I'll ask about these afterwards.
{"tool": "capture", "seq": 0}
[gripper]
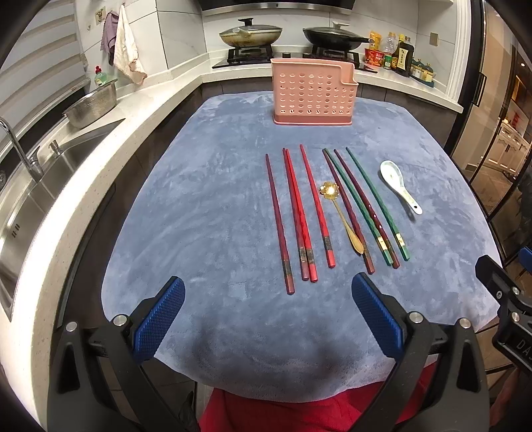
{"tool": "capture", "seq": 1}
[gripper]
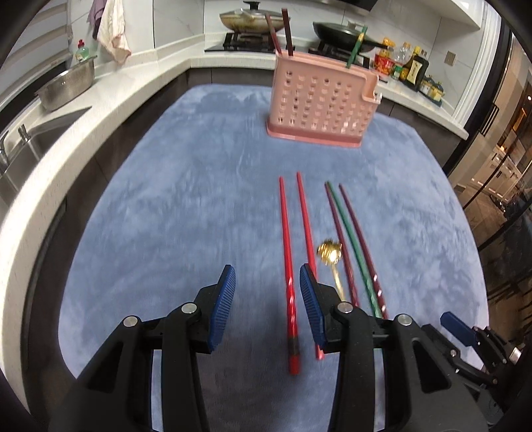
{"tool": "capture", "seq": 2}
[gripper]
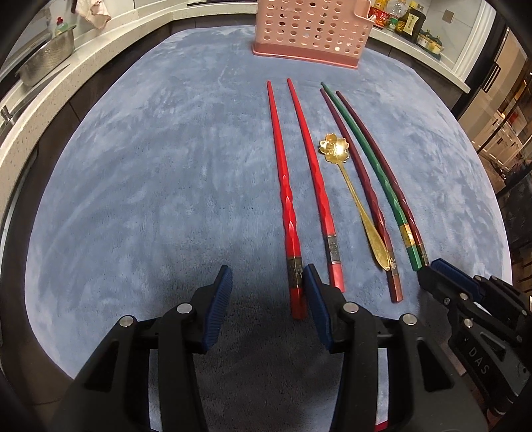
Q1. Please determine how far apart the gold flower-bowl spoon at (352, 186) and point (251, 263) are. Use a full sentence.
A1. The vector from the gold flower-bowl spoon at (352, 186) to point (251, 263) has a length of 100 millimeters.

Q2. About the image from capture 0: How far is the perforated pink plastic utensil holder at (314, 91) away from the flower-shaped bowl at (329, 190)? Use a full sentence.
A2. The Euclidean distance from the perforated pink plastic utensil holder at (314, 91) to the flower-shaped bowl at (329, 190) measures 230 millimeters.

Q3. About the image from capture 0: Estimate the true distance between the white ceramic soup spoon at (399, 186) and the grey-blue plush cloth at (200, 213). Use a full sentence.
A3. From the white ceramic soup spoon at (399, 186) to the grey-blue plush cloth at (200, 213) it is 315 millimeters.

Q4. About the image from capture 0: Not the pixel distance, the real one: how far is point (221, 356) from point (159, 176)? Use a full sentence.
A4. The straight-line distance between point (221, 356) and point (159, 176) is 317 millimeters.

